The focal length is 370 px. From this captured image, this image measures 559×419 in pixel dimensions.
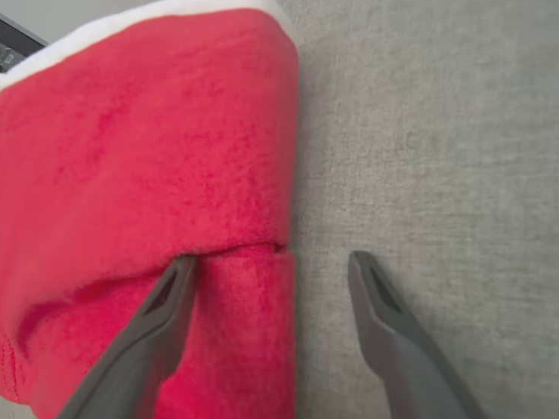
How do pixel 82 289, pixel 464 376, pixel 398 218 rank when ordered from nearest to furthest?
1. pixel 464 376
2. pixel 398 218
3. pixel 82 289

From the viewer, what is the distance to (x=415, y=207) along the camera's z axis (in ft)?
0.315

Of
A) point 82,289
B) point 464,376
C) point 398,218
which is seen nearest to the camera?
point 464,376

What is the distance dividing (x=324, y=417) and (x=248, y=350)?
0.026 m

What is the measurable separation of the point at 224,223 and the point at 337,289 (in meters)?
0.036

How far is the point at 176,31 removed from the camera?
114 millimetres

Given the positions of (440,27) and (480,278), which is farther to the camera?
(440,27)

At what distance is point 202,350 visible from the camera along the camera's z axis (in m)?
0.102

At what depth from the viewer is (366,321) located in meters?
0.085

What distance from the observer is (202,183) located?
0.103 m

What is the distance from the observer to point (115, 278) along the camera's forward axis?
0.380 ft

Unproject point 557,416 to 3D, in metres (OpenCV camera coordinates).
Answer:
(0.052, 0.038, 0.067)

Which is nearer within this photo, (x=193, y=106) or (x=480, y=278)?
(x=480, y=278)

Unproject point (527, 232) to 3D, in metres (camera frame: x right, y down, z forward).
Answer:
(0.053, 0.005, 0.080)

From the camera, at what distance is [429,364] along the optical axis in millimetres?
69

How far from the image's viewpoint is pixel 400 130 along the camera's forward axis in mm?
106

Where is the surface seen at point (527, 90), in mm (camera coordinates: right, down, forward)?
(58, -28, 90)

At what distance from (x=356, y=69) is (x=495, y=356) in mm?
92

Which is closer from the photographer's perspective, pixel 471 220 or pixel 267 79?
pixel 471 220

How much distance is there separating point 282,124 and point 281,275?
0.044 metres

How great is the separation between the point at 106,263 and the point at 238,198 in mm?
49

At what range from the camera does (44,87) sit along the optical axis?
0.447ft

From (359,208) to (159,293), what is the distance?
2.28 inches
